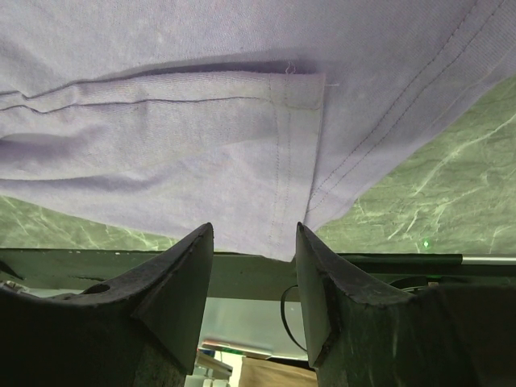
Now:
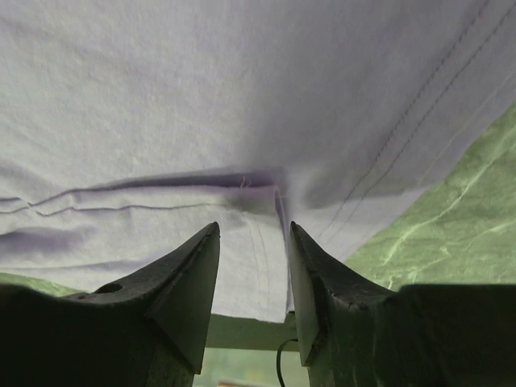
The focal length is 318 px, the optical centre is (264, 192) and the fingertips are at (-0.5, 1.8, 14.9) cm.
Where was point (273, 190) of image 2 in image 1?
[320, 79]
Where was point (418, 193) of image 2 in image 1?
[480, 94]
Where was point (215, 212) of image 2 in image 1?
[247, 109]
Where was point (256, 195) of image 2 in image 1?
[300, 85]
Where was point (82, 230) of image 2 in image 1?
[86, 133]
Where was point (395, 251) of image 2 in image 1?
[431, 178]
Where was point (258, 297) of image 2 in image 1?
[270, 229]
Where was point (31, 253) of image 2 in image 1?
[24, 161]
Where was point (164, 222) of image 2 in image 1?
[185, 121]
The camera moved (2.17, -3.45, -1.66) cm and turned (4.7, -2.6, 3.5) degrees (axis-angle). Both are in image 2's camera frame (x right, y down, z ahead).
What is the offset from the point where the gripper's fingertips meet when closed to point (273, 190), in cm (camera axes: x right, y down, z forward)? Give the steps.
Match in image 1: (320, 79)
Lens distortion: small
Without the rotation = (320, 79) rotated by (-4.7, 2.6, -3.5) degrees = (327, 103)
Parallax in y = 103 - 190 = -87 px
Pixels from centre = 103 - 192 = -89 px
Depth = (focal length * move down - pixels from centre * move ahead) / parallax = (318 * (-3.45) - (-89) * (-1.66)) / (-87) = (-1097.1 - 147.74) / (-87) = -1244.84 / (-87) = 14.3 cm
Right of the camera = (x - centre x) * depth / focal length = (273 - 264) * 14.3 / 318 = 0.4 cm
Down from the camera = (y - centre y) * depth / focal length = (190 - 192) * 14.3 / 318 = -0.1 cm
From the fingertips = (right, down, depth) - fingertips = (0.4, -0.1, 14.3) - (-0.5, 1.8, 14.9) = (0.9, -1.9, -0.6) cm
Between the fingers? maybe
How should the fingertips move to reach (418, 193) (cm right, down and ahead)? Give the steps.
Match in image 1: (480, 94)
Lens distortion: small
Without the rotation = (480, 94) rotated by (-4.7, 2.6, -3.5) degrees = (491, 106)
Parallax in y = 106 - 193 = -87 px
Pixels from centre = 106 - 192 = -86 px
Depth = (focal length * move down - pixels from centre * move ahead) / parallax = (318 * (-3.45) - (-86) * (-1.66)) / (-87) = (-1097.1 - 142.76) / (-87) = -1239.86 / (-87) = 14.3 cm
Right of the camera = (x - centre x) * depth / focal length = (418 - 264) * 14.3 / 318 = 6.9 cm
Down from the camera = (y - centre y) * depth / focal length = (193 - 192) * 14.3 / 318 = 0.0 cm
From the fingertips = (right, down, depth) - fingertips = (6.9, 0.0, 14.3) - (-0.5, 1.8, 14.9) = (7.4, -1.8, -0.6) cm
Between the fingers? no
